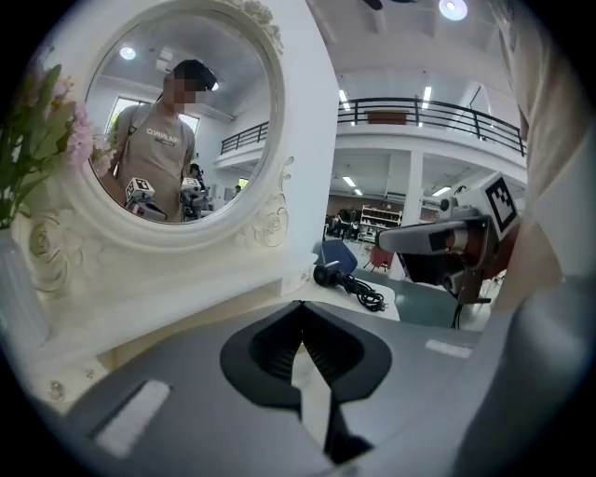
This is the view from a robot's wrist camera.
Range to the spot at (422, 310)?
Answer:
About 133.6 cm from the camera.
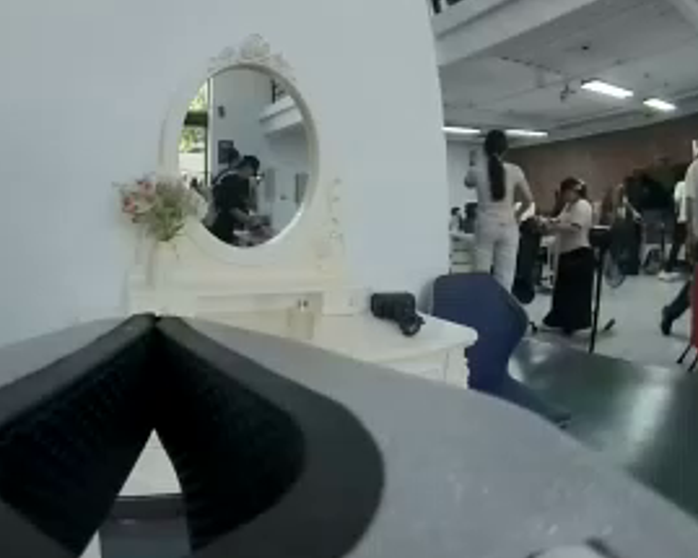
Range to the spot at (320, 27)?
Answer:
About 121.1 cm from the camera.
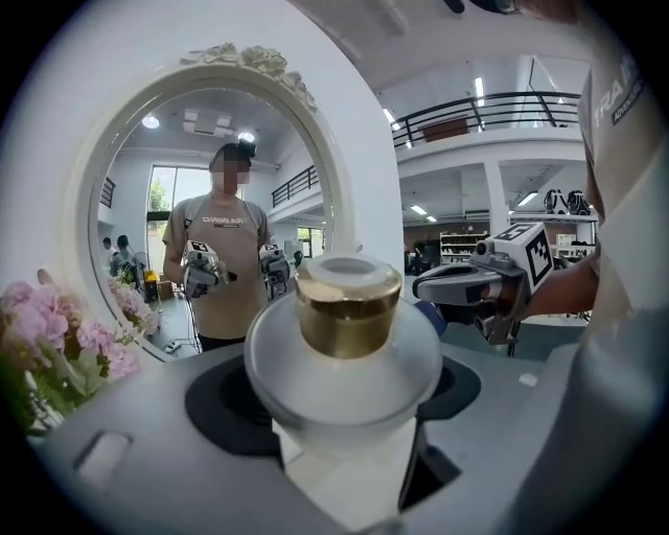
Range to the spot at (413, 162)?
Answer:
About 217.5 cm from the camera.
